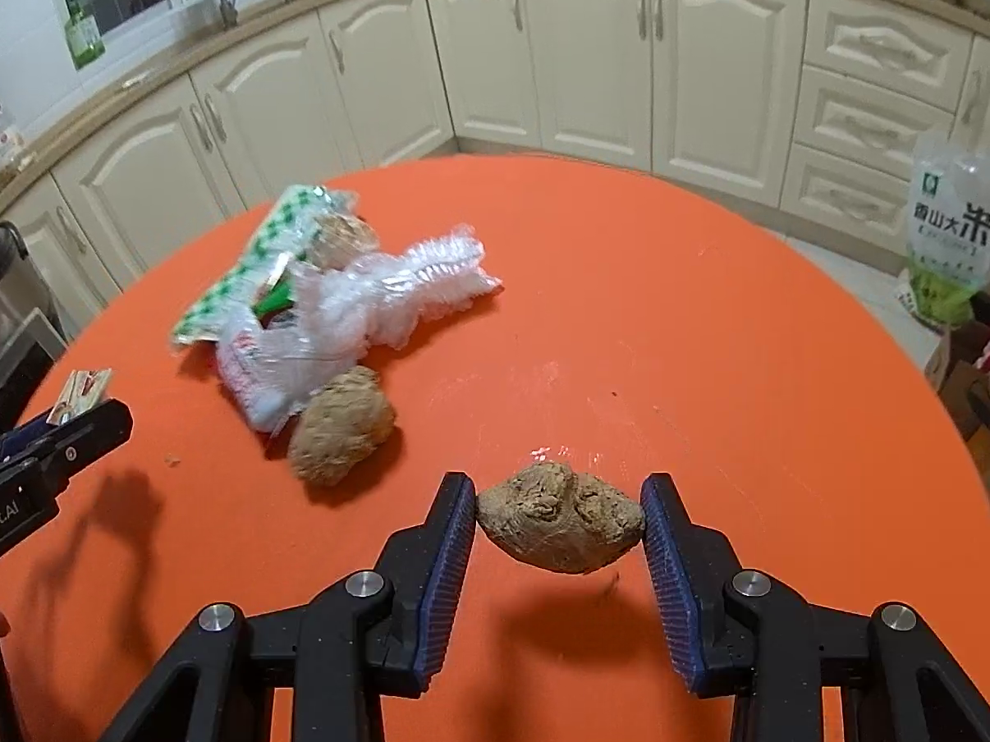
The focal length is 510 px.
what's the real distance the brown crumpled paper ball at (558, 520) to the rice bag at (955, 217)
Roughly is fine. 53 inches
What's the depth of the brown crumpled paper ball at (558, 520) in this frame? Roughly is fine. 4 inches
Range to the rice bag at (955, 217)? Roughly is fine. 36 inches
